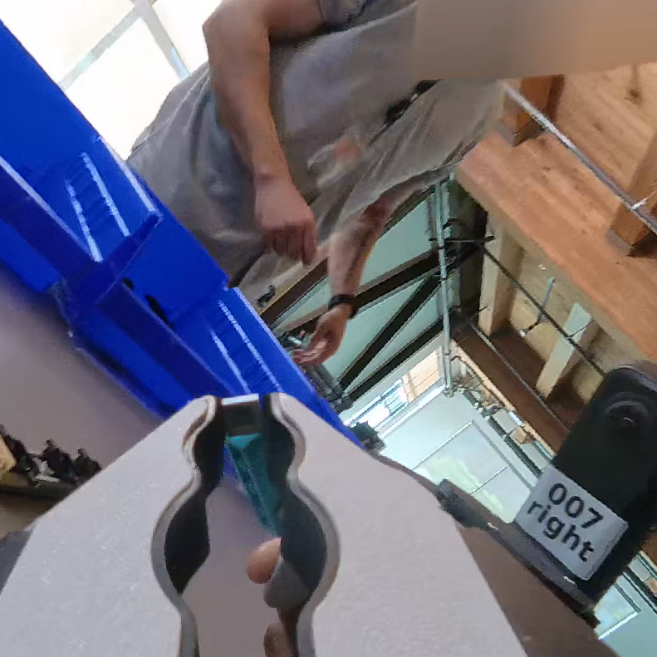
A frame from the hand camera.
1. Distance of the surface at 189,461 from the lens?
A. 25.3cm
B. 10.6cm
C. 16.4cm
B. 10.6cm
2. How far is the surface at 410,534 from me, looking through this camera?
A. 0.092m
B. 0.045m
A. 0.092m
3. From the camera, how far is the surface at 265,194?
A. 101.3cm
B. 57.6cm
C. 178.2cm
A. 101.3cm
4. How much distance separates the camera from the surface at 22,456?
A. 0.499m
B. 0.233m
B. 0.233m
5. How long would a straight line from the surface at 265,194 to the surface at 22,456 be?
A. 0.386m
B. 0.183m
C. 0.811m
C. 0.811m
